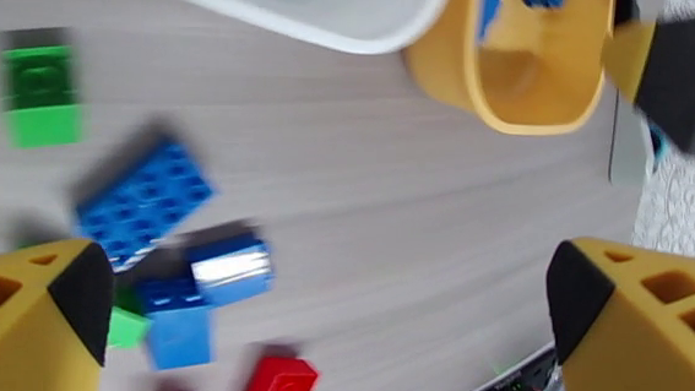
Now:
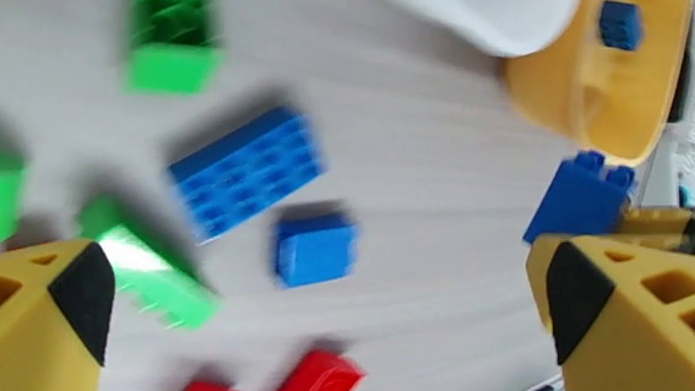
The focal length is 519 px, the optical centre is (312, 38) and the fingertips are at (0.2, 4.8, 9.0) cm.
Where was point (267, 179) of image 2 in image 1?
[159, 209]
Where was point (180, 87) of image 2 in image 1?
[60, 138]
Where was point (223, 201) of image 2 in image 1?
[122, 234]
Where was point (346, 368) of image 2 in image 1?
[299, 370]
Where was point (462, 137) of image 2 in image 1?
[369, 133]
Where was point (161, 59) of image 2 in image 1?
[33, 118]
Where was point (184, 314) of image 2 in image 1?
[120, 336]
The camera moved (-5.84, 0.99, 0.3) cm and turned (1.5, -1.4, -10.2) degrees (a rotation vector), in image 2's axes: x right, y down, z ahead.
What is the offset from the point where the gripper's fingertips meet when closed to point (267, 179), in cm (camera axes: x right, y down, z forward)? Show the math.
In image 1: (159, 209)
Lens distortion: too large to triangulate
Depth ≈ 21.4 cm
Right of the camera ≈ -1.9 cm
Down from the camera ≈ 6.0 cm
From the fingertips = (right, down, depth) - fingertips = (-1.9, 6.0, 21.4) - (0.2, 4.8, 9.0) = (-2.1, 1.2, 12.4) cm
If I closed now, would that point be between the fingertips? no
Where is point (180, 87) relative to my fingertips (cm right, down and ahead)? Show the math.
In image 1: (60, 138)
Lens distortion: too large to triangulate
Depth ≈ 19.2 cm
Right of the camera = (x - centre x) × depth / focal length = (180 - 312) × 19.2 / 519 = -4.9 cm
Down from the camera = (y - centre y) × depth / focal length = (87 - 38) × 19.2 / 519 = 1.8 cm
From the fingertips = (right, down, depth) - fingertips = (-4.9, 1.8, 19.2) - (0.2, 4.8, 9.0) = (-5.1, -3.0, 10.2) cm
If I closed now, would that point be between the fingertips? no
